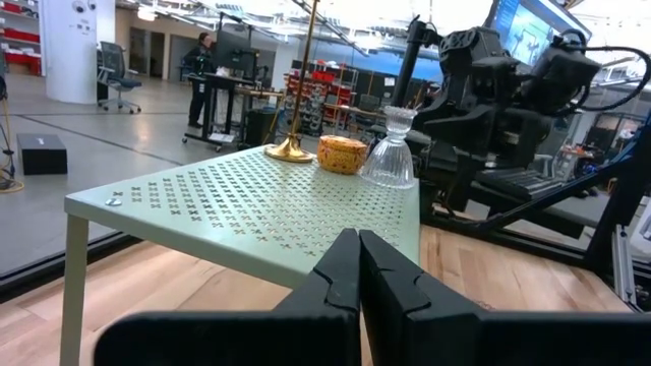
sensor-to-spot at [374, 86] distance - 3978 millimeters.
sensor-to-spot at [628, 246] distance - 669 millimeters.
sensor-to-spot at [70, 314] distance - 246 millimeters.
